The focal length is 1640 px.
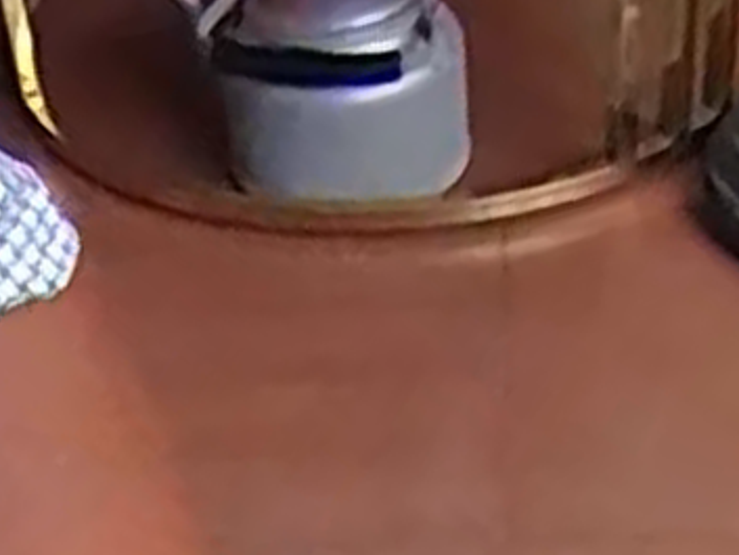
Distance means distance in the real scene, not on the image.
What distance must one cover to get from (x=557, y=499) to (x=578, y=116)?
48.8cm

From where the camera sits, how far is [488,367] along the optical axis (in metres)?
1.205

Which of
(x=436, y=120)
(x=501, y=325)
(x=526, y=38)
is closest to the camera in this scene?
(x=501, y=325)

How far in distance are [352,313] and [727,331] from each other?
0.935ft

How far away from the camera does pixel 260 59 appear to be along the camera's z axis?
1.309 m

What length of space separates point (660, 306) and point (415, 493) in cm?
24.9

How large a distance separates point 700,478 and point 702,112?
1.282 ft

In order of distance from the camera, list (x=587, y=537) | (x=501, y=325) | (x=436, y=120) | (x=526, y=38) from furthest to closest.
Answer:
(x=526, y=38), (x=436, y=120), (x=501, y=325), (x=587, y=537)

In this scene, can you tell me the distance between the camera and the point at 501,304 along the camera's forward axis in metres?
1.263

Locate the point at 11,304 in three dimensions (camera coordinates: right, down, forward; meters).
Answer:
(-0.077, 0.006, 0.350)

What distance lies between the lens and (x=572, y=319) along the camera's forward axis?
4.065ft

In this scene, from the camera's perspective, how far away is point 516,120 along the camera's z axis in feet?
5.180

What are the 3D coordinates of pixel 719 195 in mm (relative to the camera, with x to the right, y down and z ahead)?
(290, -68, 1375)

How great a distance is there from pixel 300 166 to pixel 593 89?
276 millimetres

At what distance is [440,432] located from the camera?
1.171m

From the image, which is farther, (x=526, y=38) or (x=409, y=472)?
(x=526, y=38)

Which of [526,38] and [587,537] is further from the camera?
[526,38]

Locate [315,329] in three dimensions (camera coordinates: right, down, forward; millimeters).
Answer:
(-43, 41, 1280)

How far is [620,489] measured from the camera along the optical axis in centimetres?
111.5

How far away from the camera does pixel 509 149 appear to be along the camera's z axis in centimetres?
160.0

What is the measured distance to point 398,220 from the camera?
1.345 metres

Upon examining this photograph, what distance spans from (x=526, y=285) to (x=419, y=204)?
0.133 meters
